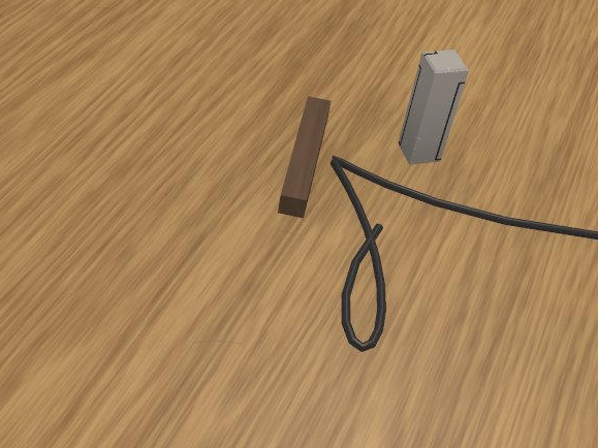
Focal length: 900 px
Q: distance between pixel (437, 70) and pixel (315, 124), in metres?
0.060m
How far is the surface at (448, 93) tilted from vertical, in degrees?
0 deg
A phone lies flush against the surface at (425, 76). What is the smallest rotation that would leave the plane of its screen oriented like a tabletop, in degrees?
90 deg
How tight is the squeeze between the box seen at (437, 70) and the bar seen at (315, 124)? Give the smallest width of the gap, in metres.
0.033m
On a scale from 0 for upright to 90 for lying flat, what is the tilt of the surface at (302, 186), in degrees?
90 deg
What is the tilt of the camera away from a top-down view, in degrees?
44 deg
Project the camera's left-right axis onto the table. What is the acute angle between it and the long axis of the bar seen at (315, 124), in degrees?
80 deg
